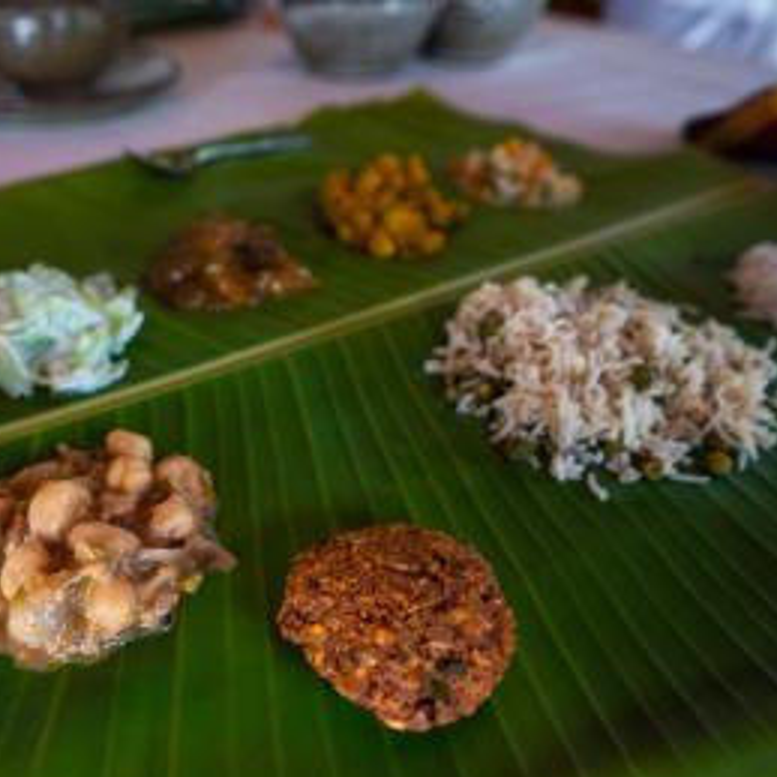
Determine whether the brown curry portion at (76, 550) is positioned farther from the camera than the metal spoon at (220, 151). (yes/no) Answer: No
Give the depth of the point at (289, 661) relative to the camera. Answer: It's 25.2 cm away.
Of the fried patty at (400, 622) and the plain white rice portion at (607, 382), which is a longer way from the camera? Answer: The plain white rice portion is more distant.
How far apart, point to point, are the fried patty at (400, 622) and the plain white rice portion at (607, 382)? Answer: About 12.4 cm, straight-line.
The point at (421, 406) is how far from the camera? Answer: 32.9 cm or so.
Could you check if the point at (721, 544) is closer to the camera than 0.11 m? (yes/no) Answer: No
